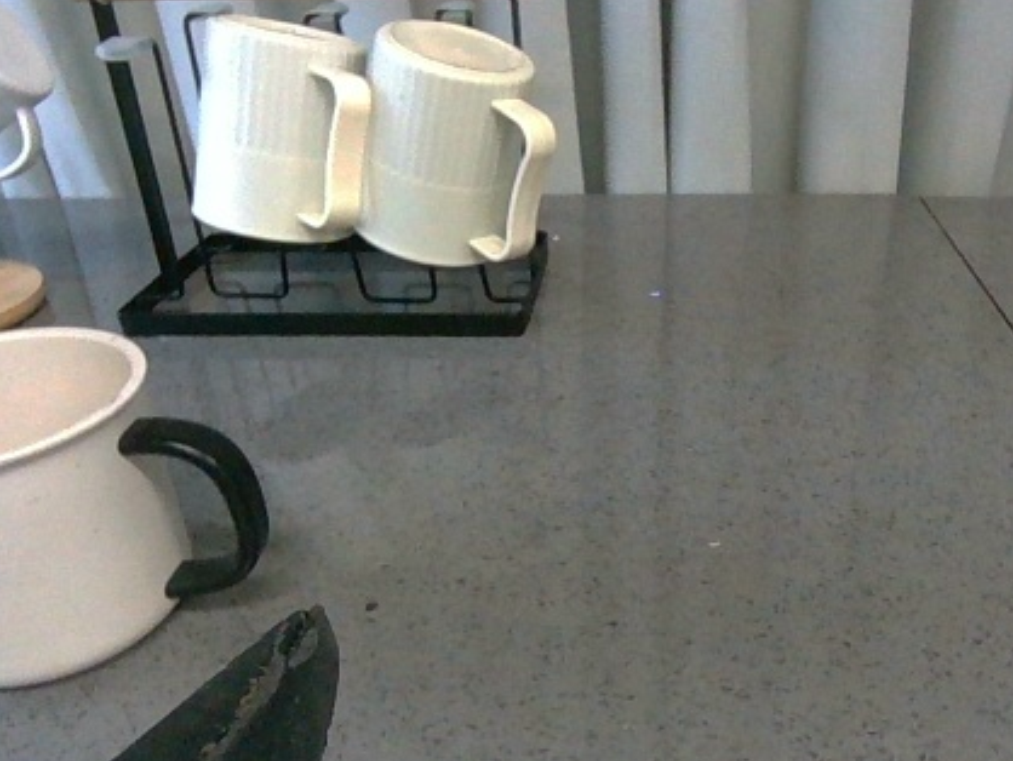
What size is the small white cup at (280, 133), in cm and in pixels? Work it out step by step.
Actual size ≈ 10.3 cm
Endpoints: (269, 238), (292, 24)
Apparent size = sqrt((292 - 269)^2 + (238 - 24)^2) = 215 px
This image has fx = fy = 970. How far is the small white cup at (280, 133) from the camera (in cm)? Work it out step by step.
Depth = focal length * actual size / apparent size = 970 * 10.3 / 215 = 46.5 cm
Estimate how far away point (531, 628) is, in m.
0.328
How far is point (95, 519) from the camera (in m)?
0.290
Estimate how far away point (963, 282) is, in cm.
59.1
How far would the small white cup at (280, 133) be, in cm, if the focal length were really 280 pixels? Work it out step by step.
Depth = focal length * actual size / apparent size = 280 * 10.3 / 215 = 13.4 cm
